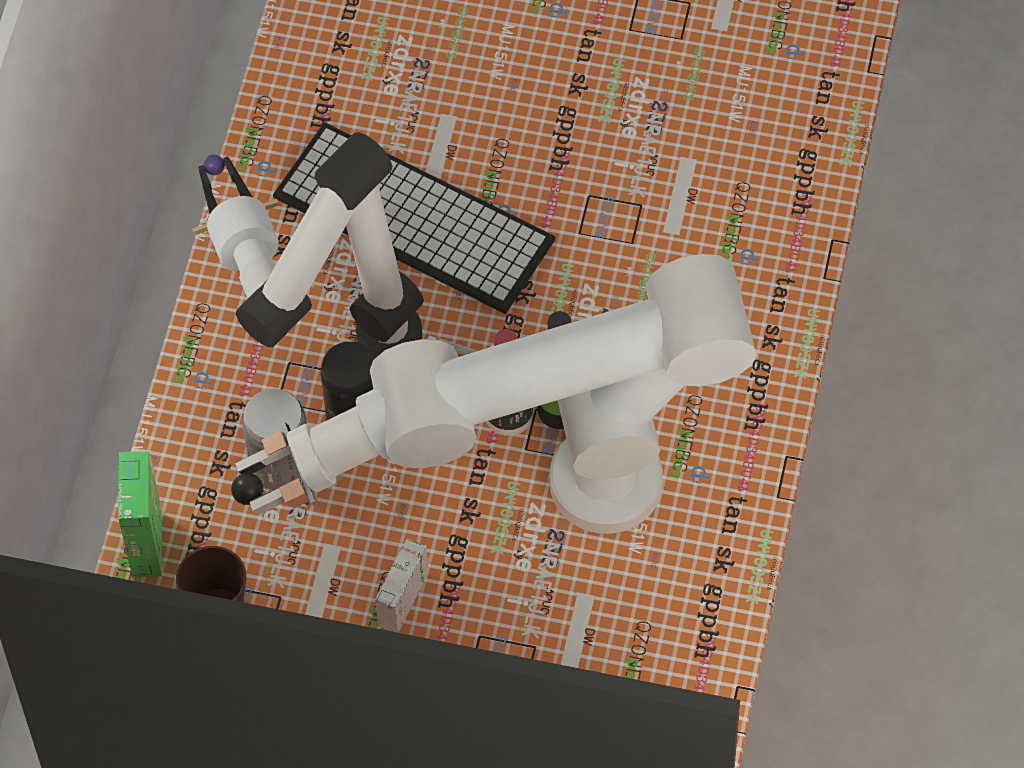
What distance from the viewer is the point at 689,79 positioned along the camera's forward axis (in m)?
5.256

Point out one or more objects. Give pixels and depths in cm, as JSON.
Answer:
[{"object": "keyboard", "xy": [436, 226], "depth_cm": 513.5}]

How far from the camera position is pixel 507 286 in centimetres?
508.9

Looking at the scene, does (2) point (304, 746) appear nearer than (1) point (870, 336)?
Yes

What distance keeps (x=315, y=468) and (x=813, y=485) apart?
1.341m

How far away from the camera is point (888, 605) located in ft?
18.968

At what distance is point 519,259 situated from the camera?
5.108 meters

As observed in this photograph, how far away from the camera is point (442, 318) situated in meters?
5.087

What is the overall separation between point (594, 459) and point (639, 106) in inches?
26.18

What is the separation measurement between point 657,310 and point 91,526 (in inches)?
59.76

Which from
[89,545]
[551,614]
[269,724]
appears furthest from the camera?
[89,545]

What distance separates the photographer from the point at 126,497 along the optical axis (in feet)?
15.692

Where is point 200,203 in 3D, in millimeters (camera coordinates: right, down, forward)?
(-491, -284, 6132)

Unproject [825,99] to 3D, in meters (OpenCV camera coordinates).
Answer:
(0.422, -0.383, 5.237)

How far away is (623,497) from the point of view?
4.920 meters

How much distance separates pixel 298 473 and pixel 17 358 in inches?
25.21

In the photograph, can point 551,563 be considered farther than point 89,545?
No

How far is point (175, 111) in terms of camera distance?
20.044 ft
